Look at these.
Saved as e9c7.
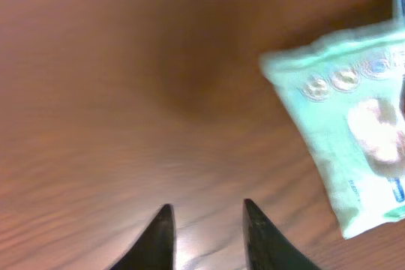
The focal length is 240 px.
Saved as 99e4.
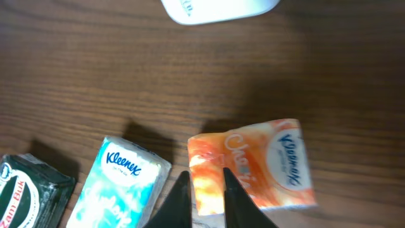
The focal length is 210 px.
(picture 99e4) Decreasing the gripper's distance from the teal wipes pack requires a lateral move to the left.
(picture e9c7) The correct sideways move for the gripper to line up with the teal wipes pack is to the right.
